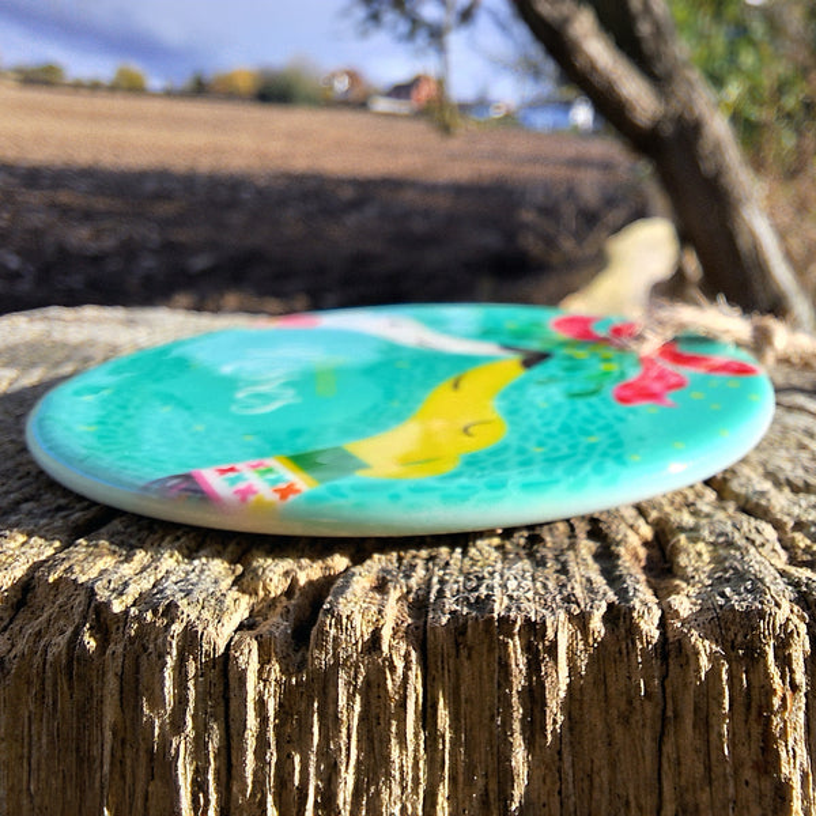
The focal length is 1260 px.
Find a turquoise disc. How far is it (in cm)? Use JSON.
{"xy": [403, 419], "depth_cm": 15.4}
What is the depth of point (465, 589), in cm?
12.8
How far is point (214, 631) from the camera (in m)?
0.125
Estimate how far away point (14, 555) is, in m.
0.133
